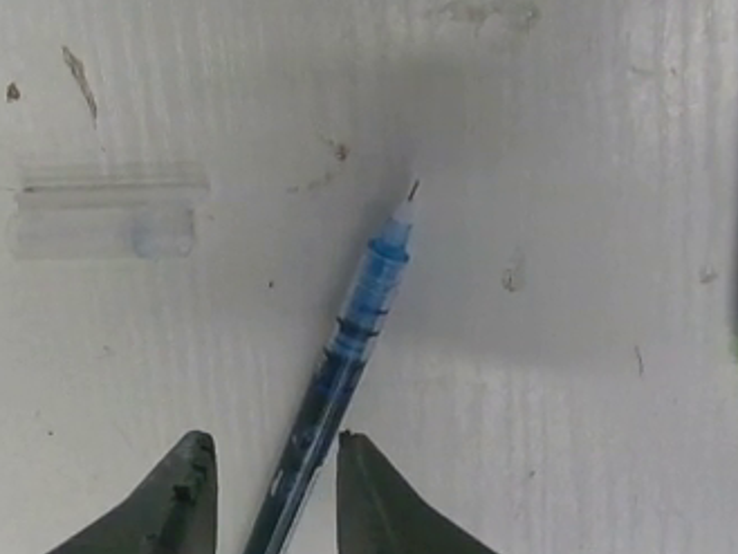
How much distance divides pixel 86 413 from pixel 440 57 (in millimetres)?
116

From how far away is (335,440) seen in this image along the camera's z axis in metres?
0.196

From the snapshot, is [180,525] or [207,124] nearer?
[180,525]

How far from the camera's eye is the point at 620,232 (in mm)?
173

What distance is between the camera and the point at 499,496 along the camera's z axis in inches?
7.62

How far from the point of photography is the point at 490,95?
0.556 ft

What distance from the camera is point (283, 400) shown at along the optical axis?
19.6 centimetres

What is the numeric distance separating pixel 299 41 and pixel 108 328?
3.08 inches

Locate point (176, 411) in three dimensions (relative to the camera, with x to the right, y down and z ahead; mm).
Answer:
(-46, 32, 201)

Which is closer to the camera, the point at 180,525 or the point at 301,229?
the point at 180,525

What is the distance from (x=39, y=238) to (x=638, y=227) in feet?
0.417

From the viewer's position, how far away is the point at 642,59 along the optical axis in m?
0.163

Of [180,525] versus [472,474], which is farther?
[472,474]

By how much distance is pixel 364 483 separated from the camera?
116 millimetres

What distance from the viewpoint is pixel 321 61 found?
0.173 m

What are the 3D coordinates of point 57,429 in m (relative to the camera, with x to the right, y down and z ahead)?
(-0.078, 0.038, 0.209)

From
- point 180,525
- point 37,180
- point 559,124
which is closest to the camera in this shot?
point 180,525

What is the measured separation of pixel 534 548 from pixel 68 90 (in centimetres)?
14.3

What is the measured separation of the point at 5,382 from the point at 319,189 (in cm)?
9.5

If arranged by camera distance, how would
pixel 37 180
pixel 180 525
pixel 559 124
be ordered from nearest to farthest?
1. pixel 180 525
2. pixel 559 124
3. pixel 37 180

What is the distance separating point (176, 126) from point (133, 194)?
1.7 cm

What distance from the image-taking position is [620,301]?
0.579ft

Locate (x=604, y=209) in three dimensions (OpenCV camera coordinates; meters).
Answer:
(0.044, -0.012, 0.172)
